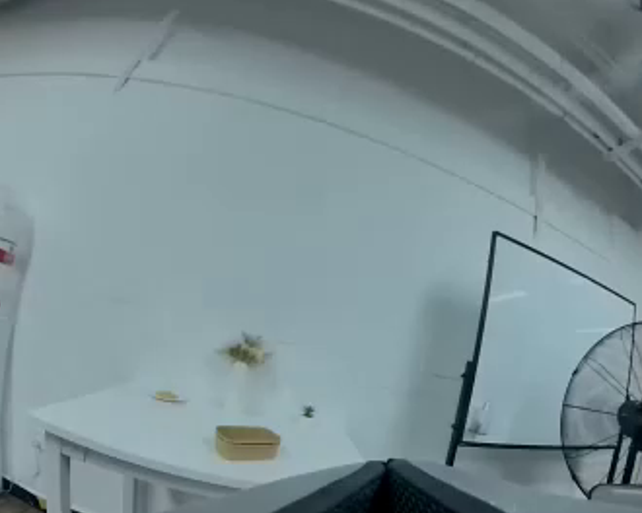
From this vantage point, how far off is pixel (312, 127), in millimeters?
~1487 mm.
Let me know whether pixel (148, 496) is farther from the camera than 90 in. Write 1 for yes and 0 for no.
0
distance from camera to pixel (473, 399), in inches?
~36.4 in.
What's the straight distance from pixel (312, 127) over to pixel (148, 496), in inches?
~73.5 in.
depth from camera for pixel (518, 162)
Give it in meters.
~1.639 m.
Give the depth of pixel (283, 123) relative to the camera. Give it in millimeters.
~1474 mm.
